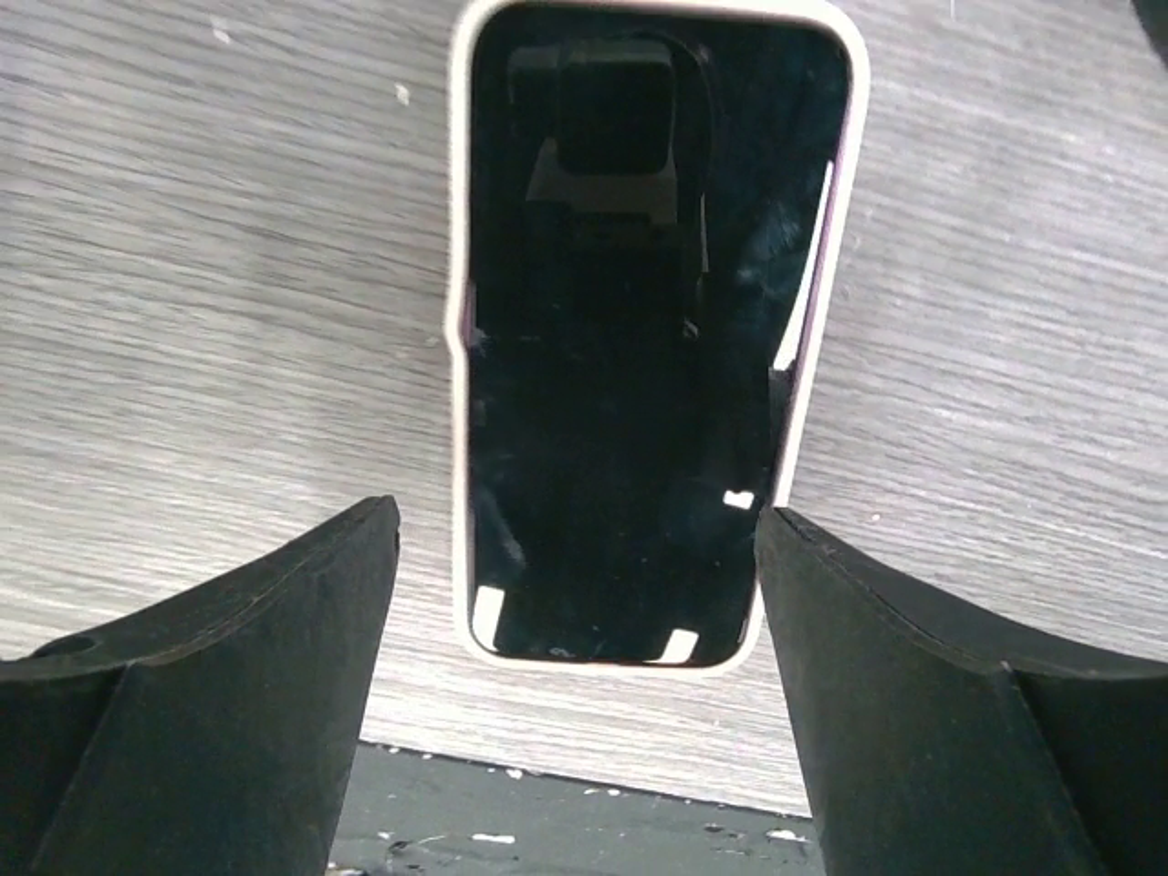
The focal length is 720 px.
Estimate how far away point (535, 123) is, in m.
0.13
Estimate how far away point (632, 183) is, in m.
0.14
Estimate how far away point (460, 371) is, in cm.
15.6
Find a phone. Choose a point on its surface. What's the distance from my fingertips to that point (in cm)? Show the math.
Where the fingertips would meet: pixel (573, 523), depth ≈ 14.9 cm
Phone: pixel (654, 156), depth ≈ 13.7 cm
Forward = object depth - fingertip depth = 13.7 - 14.9 = -1.2 cm
Right of the fingertips ≈ 1.6 cm
Down from the fingertips ≈ -7.2 cm
Total distance = √(forward² + right² + down²) = √((-1.2)² + 1.6² + (-7.2)²) = 7.5 cm
